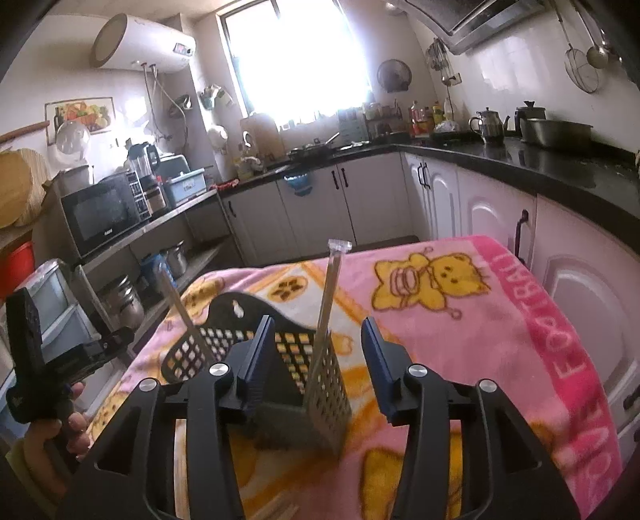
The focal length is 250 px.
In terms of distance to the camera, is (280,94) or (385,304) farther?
(280,94)

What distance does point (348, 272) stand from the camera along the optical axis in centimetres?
50.2

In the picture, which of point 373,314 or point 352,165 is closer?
point 373,314

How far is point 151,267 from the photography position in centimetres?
97.4

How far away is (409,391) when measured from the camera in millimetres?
70

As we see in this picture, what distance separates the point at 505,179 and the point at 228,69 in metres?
2.340

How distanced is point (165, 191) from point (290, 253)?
977mm

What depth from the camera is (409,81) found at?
1.492 m

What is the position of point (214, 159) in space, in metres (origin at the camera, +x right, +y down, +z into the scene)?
(-0.835, -0.834, 1.736)

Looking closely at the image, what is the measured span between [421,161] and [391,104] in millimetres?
1034

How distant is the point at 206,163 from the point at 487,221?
1.943 metres

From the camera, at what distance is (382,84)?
1.558 m

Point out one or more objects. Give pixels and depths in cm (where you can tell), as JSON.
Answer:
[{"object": "black perforated utensil holder", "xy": [241, 315], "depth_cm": 22.1}, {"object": "pink cartoon blanket", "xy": [460, 304], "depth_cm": 32.5}, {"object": "black counter", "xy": [560, 168]}]

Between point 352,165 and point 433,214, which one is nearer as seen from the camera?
point 433,214

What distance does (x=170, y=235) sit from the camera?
154.2cm

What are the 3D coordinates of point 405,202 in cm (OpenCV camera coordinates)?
(57.3, -39.5, 150.3)

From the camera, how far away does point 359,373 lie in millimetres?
281

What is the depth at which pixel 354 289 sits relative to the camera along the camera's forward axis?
444 millimetres
